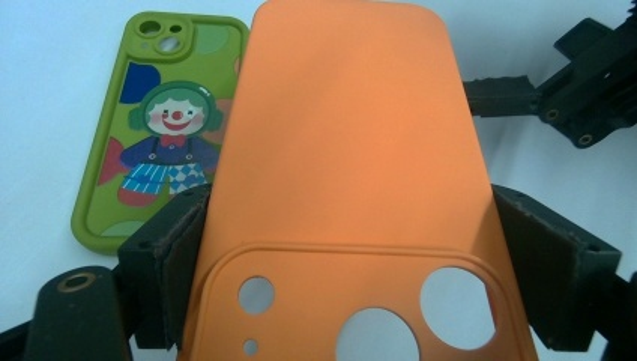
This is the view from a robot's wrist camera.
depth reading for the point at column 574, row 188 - 20.7 centimetres
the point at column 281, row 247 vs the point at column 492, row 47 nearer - the point at column 281, row 247
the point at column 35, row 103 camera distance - 18.2 centimetres
